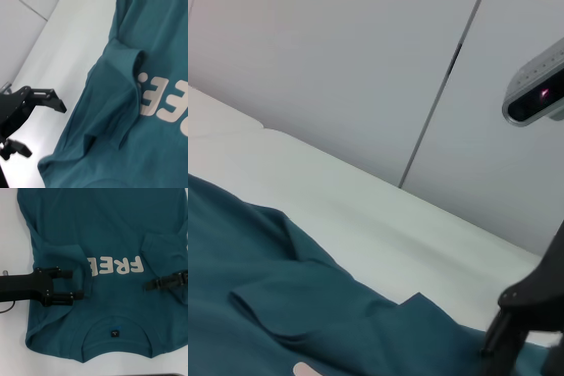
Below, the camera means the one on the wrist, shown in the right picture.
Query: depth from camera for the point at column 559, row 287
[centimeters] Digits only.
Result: 37.4
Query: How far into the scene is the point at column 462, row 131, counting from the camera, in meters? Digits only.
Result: 0.829
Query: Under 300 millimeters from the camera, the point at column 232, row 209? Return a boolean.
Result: false
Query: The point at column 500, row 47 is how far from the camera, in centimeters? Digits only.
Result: 79.3
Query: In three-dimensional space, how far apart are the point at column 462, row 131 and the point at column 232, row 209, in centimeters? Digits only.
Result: 38.9
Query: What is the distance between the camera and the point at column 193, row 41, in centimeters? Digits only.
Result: 93.0
